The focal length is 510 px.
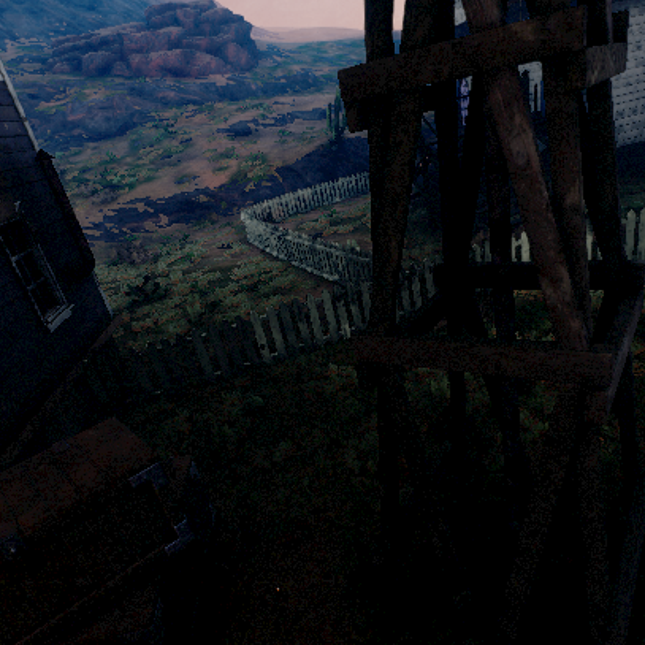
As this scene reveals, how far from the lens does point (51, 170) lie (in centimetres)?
820

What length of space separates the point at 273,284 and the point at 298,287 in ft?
3.19

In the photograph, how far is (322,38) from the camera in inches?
3072

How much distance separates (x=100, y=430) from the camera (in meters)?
4.24

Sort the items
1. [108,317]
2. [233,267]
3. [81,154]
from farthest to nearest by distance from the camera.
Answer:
[81,154] > [233,267] > [108,317]

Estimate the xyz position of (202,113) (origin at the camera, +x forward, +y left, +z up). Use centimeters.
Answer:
(3904, 842, 1460)

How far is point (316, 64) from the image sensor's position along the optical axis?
5648 cm

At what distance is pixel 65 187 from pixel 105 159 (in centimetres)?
390

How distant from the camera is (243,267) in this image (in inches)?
634

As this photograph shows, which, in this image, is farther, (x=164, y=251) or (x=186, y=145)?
(x=186, y=145)

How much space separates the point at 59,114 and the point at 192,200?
1949 cm

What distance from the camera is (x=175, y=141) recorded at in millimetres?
33871

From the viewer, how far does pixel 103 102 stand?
132 feet

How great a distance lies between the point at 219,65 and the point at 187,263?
1418 inches

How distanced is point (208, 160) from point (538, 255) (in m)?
29.9

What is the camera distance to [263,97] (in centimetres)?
4443

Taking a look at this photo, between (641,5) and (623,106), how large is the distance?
8.31 feet

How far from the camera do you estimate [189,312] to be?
11814mm

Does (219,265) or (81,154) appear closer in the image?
(219,265)

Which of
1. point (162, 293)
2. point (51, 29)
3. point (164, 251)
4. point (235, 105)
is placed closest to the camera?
point (162, 293)

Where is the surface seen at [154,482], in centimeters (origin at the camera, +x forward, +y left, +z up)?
(371, 123, -120)

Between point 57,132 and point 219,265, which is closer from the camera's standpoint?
point 219,265

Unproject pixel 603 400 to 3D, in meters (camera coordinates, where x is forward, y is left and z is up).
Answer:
(2.32, -1.35, -0.38)
